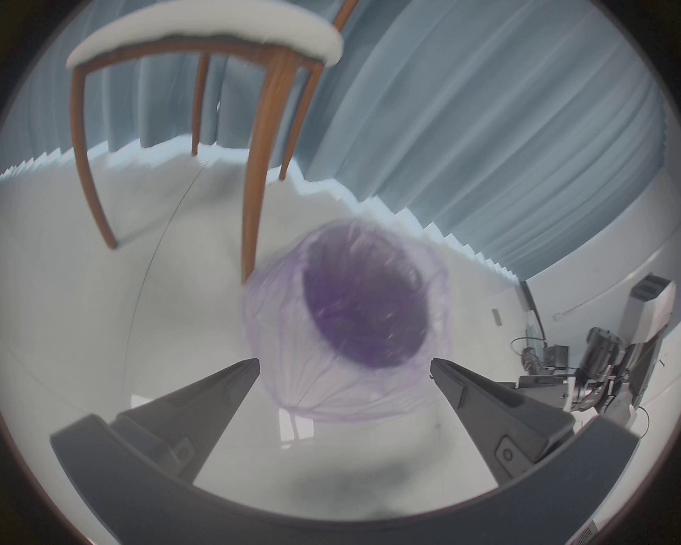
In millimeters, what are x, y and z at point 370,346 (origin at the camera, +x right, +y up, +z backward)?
(36, -88, -212)

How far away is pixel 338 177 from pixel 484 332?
1.025 meters

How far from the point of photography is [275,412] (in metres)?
0.304

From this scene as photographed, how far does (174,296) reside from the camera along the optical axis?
0.306 metres

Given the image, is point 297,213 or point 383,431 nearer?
point 383,431

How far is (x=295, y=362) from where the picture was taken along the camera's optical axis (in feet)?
0.570

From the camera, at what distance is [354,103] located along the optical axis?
1.313ft

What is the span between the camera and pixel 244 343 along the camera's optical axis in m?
0.341

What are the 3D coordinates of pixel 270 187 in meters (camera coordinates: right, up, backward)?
(-0.240, 0.295, -0.572)

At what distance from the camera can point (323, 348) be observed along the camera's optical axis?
17.7cm

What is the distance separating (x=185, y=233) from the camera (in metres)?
0.369

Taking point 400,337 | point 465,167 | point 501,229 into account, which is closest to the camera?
point 400,337

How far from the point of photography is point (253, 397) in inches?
11.83

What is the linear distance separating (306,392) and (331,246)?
0.605ft

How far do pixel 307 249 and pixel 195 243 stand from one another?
35.0cm

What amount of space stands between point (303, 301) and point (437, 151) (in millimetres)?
674

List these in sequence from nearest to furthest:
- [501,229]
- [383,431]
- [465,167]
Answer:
[383,431] → [465,167] → [501,229]

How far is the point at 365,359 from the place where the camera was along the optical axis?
0.191 m

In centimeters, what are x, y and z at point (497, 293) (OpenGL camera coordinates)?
(116.9, -14.9, -110.3)

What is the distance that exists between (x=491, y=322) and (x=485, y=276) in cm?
36.5

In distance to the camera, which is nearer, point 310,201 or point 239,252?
point 239,252

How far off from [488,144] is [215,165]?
3.270ft

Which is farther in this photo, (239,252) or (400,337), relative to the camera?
(239,252)
